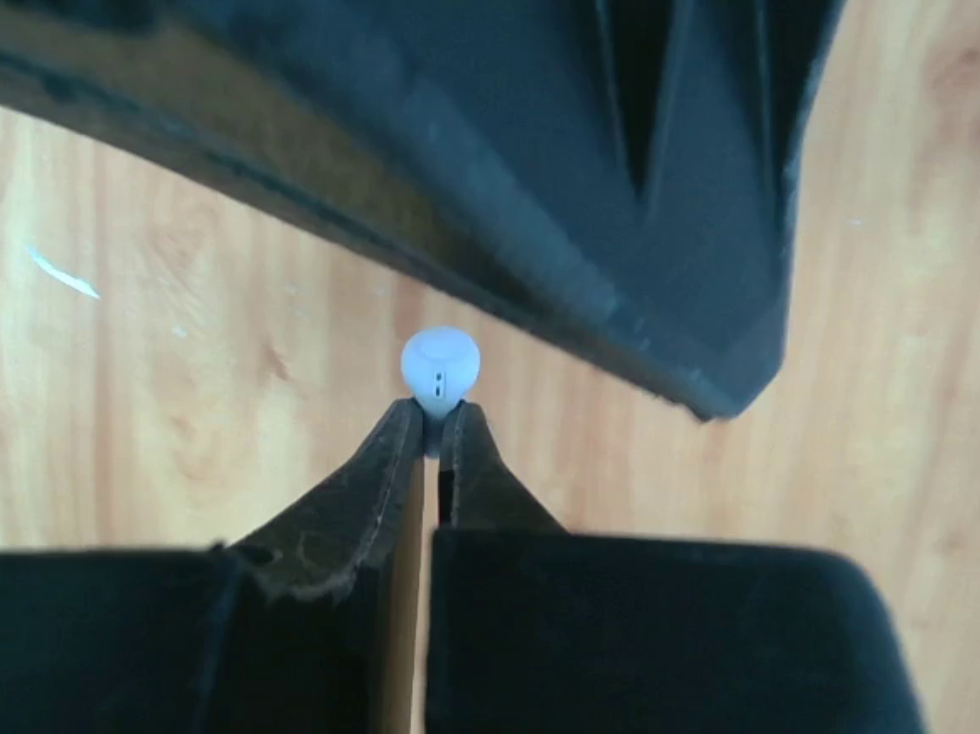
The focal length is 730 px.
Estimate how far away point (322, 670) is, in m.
0.057
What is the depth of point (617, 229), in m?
0.052
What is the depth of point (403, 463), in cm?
10.7
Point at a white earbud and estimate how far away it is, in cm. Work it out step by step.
Location: (442, 351)
Edges: (411, 337), (467, 393)
Size in the image = sqrt((467 - 411)**2 + (393 - 337)**2) = 79 px
Real size ~ 1.5 cm
Depth = focal length * real size / size in the image = 730 * 1.5 / 79 = 13.9 cm
